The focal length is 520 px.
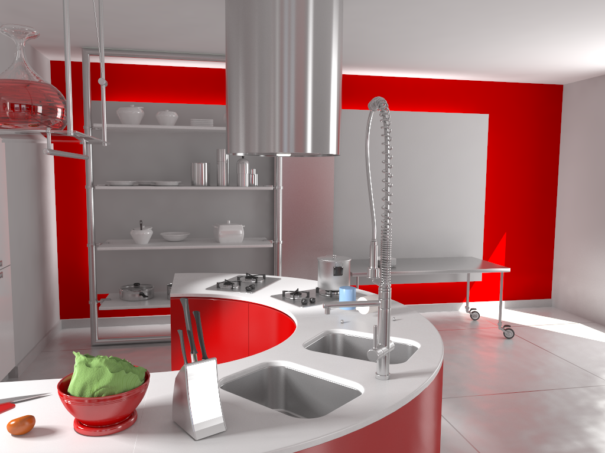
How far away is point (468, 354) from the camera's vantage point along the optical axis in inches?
179

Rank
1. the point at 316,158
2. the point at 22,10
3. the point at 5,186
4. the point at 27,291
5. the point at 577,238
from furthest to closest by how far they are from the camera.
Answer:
the point at 577,238, the point at 316,158, the point at 27,291, the point at 5,186, the point at 22,10

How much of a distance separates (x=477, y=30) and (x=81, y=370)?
3.58m

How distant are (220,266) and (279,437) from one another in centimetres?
391

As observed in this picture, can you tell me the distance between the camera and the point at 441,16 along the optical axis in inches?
137

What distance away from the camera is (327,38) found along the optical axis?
268cm

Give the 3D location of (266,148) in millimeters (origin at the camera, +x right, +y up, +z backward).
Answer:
(-181, 396, -2649)

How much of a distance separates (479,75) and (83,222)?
4.33 metres

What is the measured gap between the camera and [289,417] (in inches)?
56.1

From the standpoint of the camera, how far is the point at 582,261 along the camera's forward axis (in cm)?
575

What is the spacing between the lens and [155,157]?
493cm

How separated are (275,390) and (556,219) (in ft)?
17.5

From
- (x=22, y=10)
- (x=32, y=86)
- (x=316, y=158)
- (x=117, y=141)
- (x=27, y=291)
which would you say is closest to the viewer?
(x=32, y=86)

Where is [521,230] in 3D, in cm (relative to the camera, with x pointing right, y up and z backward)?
(256, -4, -610)

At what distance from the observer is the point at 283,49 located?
259 cm

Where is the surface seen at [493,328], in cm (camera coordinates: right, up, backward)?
(195, -104, -534)

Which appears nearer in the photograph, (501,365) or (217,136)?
(501,365)

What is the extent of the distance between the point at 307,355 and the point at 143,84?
4.04 metres

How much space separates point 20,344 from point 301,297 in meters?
2.58

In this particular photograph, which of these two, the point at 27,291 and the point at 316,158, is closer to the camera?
the point at 27,291

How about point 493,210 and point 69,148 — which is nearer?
point 69,148

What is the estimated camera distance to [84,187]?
5.12 meters

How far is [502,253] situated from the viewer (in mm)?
6084
